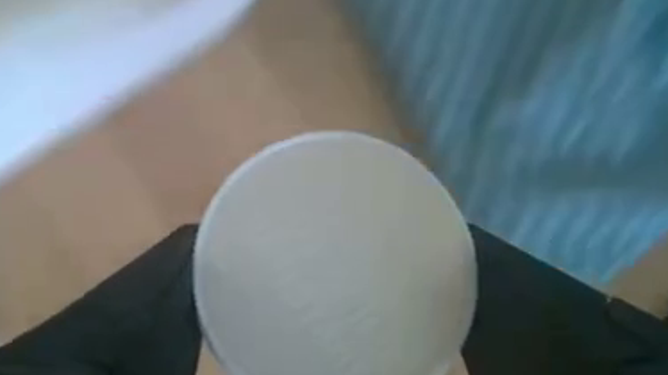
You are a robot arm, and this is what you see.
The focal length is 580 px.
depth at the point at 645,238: 35.3 cm
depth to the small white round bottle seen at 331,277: 9.5 cm
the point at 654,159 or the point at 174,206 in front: The point at 174,206
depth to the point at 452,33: 32.5 cm
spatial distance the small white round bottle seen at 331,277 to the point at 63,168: 22.2 cm
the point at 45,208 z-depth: 26.7 cm
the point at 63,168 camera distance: 27.1 cm
